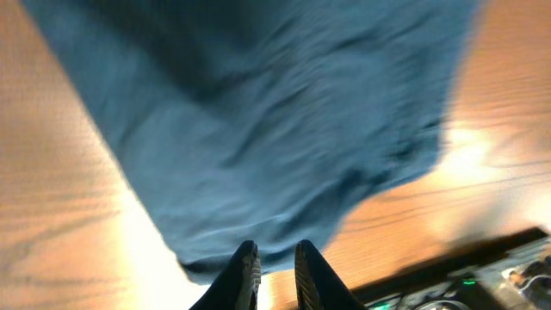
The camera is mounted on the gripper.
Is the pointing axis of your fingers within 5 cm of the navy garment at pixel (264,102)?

Yes.

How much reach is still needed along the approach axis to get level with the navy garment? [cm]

11.3

